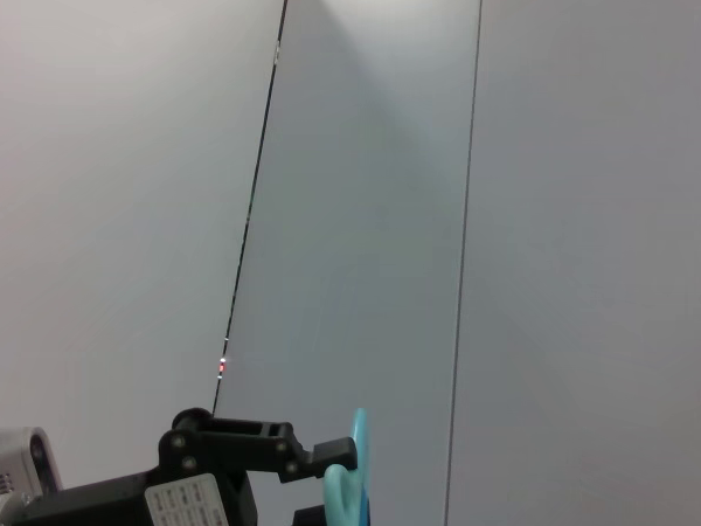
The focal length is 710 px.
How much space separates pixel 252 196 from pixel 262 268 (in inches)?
5.19

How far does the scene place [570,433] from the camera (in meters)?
0.586

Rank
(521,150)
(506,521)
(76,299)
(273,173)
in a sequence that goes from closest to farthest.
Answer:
(506,521)
(521,150)
(76,299)
(273,173)

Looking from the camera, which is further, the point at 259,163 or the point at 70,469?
the point at 259,163

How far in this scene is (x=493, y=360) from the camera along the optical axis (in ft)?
2.173

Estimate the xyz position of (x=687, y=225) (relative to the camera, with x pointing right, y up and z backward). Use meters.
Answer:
(0.272, 0.031, -0.570)

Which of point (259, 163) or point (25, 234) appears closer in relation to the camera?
point (25, 234)

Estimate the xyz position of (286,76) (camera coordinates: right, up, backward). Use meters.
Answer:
(-0.098, 0.289, -1.101)

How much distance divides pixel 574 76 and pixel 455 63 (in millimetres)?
172

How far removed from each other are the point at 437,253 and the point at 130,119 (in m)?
0.460

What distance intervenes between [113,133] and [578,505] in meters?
0.702

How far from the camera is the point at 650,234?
0.590 metres

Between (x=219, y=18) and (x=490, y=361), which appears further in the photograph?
(x=219, y=18)

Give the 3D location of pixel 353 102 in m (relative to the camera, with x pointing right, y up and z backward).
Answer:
(0.004, 0.217, -0.956)

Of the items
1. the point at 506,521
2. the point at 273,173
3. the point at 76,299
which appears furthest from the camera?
the point at 273,173

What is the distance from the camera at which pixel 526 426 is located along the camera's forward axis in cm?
61.7

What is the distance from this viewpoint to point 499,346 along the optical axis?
0.662 meters

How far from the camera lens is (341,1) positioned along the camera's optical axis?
1.053m

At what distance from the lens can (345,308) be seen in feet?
2.736

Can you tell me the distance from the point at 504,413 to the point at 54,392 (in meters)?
0.513

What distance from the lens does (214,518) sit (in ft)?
0.821

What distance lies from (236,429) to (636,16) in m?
0.590

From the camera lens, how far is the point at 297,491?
2.606 ft
